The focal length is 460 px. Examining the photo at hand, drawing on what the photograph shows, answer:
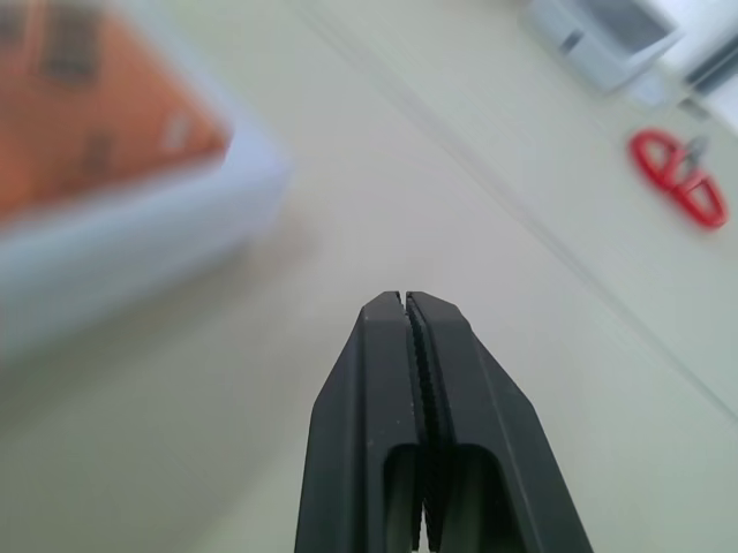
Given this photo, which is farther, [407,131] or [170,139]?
[407,131]

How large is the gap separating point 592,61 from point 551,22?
0.148 feet

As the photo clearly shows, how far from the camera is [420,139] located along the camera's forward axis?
0.735 feet

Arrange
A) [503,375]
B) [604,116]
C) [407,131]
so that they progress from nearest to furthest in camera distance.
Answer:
[503,375], [407,131], [604,116]

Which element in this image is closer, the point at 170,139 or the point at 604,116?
the point at 170,139

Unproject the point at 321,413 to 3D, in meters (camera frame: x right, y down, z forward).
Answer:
(-0.006, 0.020, 0.066)

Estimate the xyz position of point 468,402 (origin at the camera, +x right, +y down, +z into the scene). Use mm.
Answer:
(15, 18, 64)

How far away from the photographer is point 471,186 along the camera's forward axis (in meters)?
0.224

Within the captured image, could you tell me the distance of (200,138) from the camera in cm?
12.8

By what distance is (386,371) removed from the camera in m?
0.067

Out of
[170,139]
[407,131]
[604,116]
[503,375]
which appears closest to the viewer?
[503,375]

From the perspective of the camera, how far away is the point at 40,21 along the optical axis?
0.389 ft

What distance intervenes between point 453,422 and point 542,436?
0.044 feet

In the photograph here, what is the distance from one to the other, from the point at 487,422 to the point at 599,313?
0.603ft

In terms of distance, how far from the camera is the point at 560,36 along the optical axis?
14.24 inches

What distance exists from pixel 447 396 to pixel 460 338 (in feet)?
0.044

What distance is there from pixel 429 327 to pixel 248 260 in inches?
3.38

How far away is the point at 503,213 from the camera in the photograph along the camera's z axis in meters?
0.225

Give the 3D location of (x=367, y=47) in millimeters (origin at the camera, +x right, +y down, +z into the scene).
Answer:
(2, -122, 243)

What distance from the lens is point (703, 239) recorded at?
30.8 centimetres

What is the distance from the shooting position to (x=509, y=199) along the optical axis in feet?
0.762
